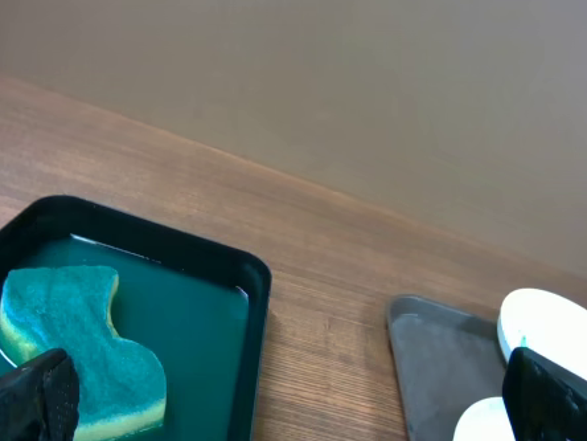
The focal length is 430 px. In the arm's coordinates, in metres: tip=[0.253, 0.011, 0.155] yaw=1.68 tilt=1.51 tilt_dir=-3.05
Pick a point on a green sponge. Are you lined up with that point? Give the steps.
Green sponge: at (57, 298)
Where the gripper would land if it went straight down: below the picture
Offset right in the picture ~ -0.101 m
Offset up in the picture ~ 0.132 m
Picture right, in the arm's axes = (cos(yaw), sin(yaw)) = (cos(1.68), sin(1.68)) = (-0.109, 0.994)
Picture up, in the arm's axes = (-sin(yaw), cos(yaw)) = (-0.994, -0.109)
Move = offset right * picture right + offset up * picture up = -0.101 * (-0.109, 0.994) + 0.132 * (-0.994, -0.109) = (-0.120, -0.115) m
Target = tip + move = (0.253, 0.011) + (-0.120, -0.115) = (0.133, -0.104) m
Distance to move = sqrt((-0.120)**2 + (-0.115)**2) = 0.166 m
Lined up (within 0.02 m)? 0.166 >= 0.02, so no
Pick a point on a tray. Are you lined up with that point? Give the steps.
Tray: at (189, 305)
Where the gripper would land if it went straight down: below the picture
Offset right in the picture ~ -0.025 m
Offset up in the picture ~ 0.188 m
Picture right, in the arm's axes = (cos(yaw), sin(yaw)) = (cos(1.68), sin(1.68)) = (-0.109, 0.994)
Picture up, in the arm's axes = (-sin(yaw), cos(yaw)) = (-0.994, -0.109)
Move = offset right * picture right + offset up * picture up = -0.025 * (-0.109, 0.994) + 0.188 * (-0.994, -0.109) = (-0.184, -0.045) m
Target = tip + move = (0.253, 0.011) + (-0.184, -0.045) = (0.069, -0.034) m
Distance to move = sqrt((-0.184)**2 + (-0.045)**2) = 0.189 m
Lined up (within 0.02 m)? 0.189 >= 0.02, so no
